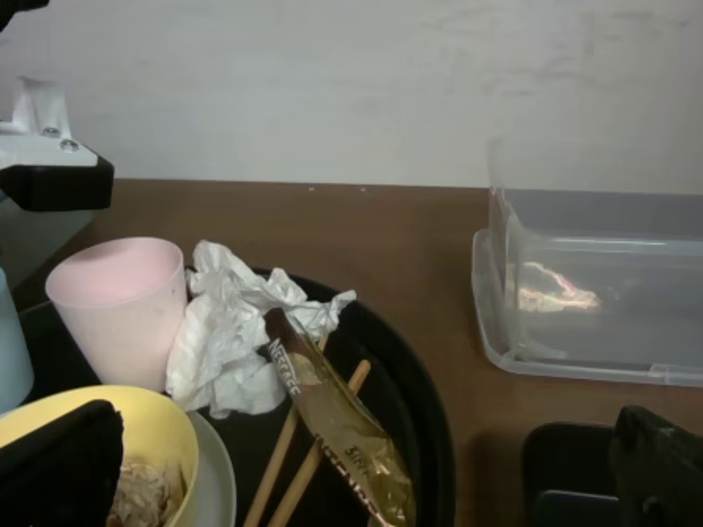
Prompt: Which horizontal direction in the camera image points from the gold-brown wrapper toward the pink cup: right or left?
Response: left

Prompt: Counting sideways only, which of the pink cup or the gold-brown wrapper sits farther from the right side of the frame?
Response: the pink cup

Prompt: If pixels are streamed from the bottom row upward, does the pink cup arrive after the gold-brown wrapper?
Response: yes

Prompt: Which vertical line of a 3x3 composition grid lies farther from the white napkin at pixel [221, 376]: right or left?
Response: right

Prompt: Scanning this image right to left, as in Arabic, would you reach the white napkin at pixel [221, 376] before or after the centre?
Response: after

